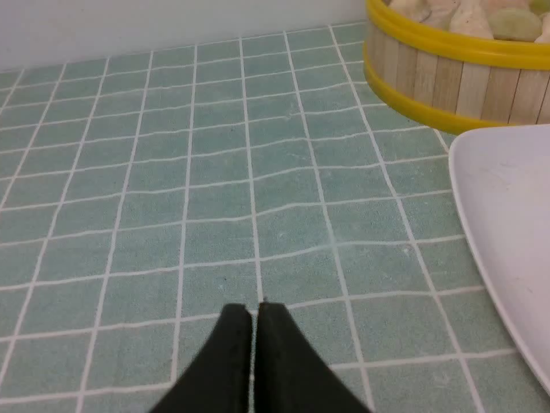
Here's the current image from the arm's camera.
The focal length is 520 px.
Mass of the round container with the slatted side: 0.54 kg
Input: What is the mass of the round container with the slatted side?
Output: 0.54 kg
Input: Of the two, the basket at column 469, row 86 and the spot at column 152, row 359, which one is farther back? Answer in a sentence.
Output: Measured from the camera, the farther of the basket at column 469, row 86 and the spot at column 152, row 359 is the basket at column 469, row 86.
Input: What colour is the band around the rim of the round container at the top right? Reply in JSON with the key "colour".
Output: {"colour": "yellow"}
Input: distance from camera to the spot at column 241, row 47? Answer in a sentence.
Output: The range from the camera to the spot at column 241, row 47 is 0.535 metres.
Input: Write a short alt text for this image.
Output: Gripper above a green tiled surface
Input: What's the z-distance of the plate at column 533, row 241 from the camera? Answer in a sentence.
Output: The camera is separated from the plate at column 533, row 241 by 0.302 metres.
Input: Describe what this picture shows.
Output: A dark gripper points over a green surface with a grid of white lines, with a round yellow-rimmed container and part of a smooth white object on the right.
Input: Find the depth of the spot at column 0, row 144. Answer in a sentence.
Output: The depth of the spot at column 0, row 144 is 0.432 metres.
